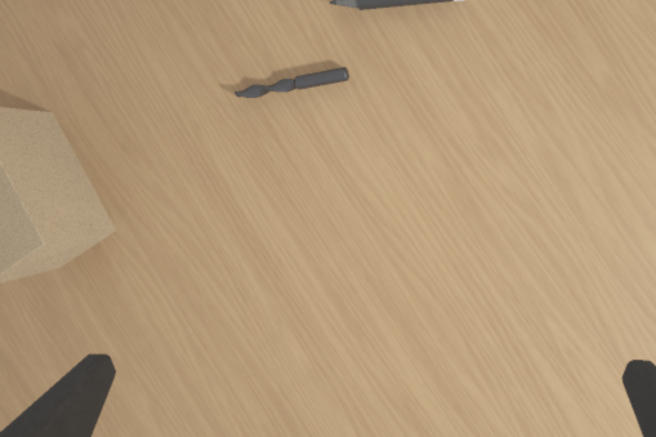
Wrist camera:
**Question:** Which direction and how far sideways to align the fingertips with the box at (x=43, y=197) (centimeters)? Use a full sentence.
**Answer:** I need to move sideways to line up with the box at (x=43, y=197), and the move is 25.9 cm left.

**Question:** Left of the end effector or right of it, where's the drill bit at (x=297, y=83)? Use a full sentence.
**Answer:** In this image, the drill bit at (x=297, y=83) sits on the gripper's left.

**Question:** left or right to line up w/ point (x=187, y=210)? Use a full sentence.
**Answer:** In this image, point (x=187, y=210) sits on the gripper's left.

**Question:** Sideways adjustment for point (x=105, y=57) (centimeters)? Use a full sentence.
**Answer:** Measured left/right from the fingertips, point (x=105, y=57) sits 22.9 cm left.

**Question:** In the approach direction, what's the distance between the fingertips and the box at (x=43, y=197) (centimeters)? Use a full sentence.
**Answer:** Projected onto the approach axis, the distance from the fingertips to the box at (x=43, y=197) comes to 26.8 cm.

**Question:** How far must you still advance to be level with the drill bit at (x=297, y=83) (centimeters)? Use a full sentence.
**Answer:** The axial distance from the jaws to the drill bit at (x=297, y=83) is 30.4 cm.

